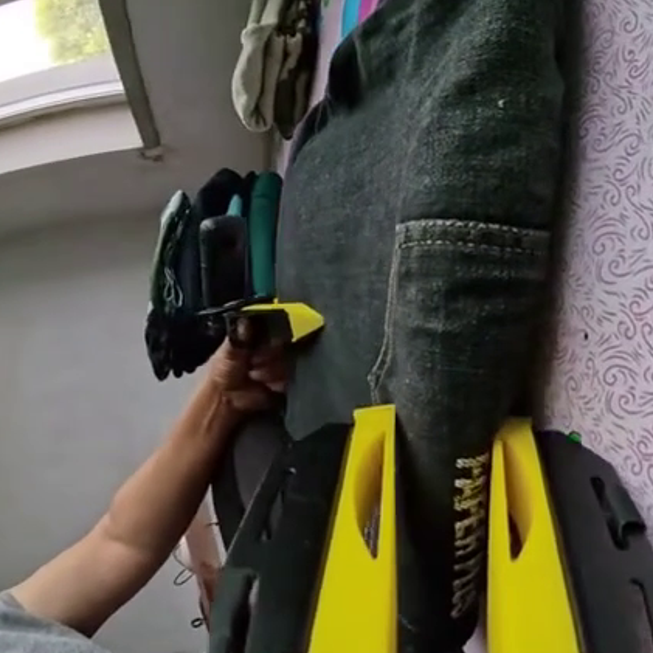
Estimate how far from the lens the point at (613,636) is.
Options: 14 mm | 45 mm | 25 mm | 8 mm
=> 45 mm
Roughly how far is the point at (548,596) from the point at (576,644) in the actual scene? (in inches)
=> 0.4 in
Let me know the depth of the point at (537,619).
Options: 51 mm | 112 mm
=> 51 mm
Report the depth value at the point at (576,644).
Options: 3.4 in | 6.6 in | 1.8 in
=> 1.8 in
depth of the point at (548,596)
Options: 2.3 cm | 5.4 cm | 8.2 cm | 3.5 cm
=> 5.4 cm
